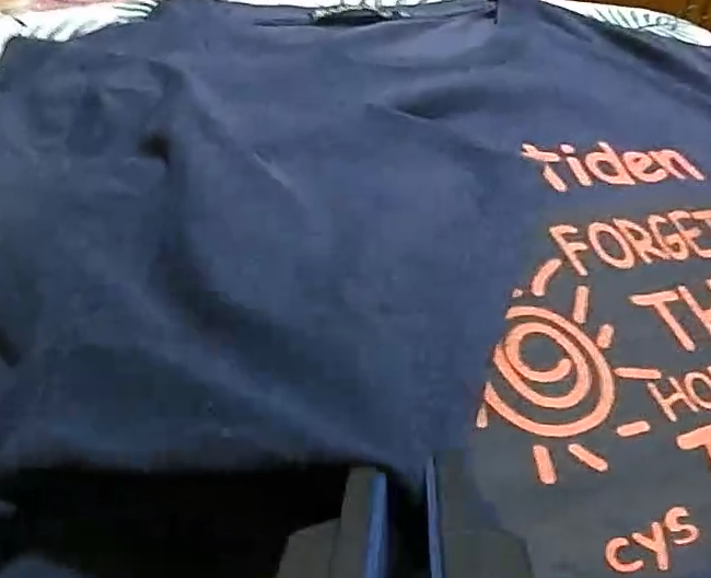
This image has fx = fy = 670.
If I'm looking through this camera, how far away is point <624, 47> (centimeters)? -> 40.3 cm
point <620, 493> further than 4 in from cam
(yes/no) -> yes
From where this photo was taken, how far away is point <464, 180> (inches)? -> 10.3 in
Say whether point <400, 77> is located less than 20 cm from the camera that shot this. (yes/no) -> no
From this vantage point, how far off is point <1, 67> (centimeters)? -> 28.2 cm
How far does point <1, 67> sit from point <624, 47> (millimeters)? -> 370 mm
